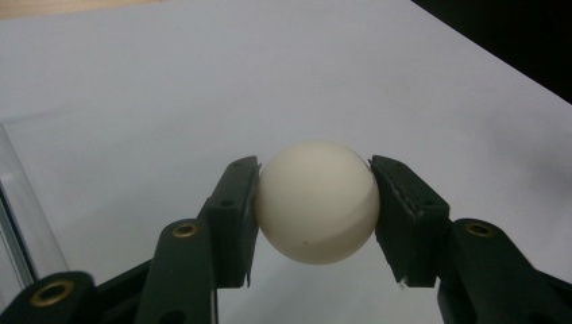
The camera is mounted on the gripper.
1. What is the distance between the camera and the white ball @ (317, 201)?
That's 6.9cm.
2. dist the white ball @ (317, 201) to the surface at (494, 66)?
That's roughly 49.0cm.
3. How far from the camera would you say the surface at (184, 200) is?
Around 19.0cm.
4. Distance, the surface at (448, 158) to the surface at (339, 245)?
Estimated: 25.0cm.
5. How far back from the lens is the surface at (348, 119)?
Looks like 27.8cm.
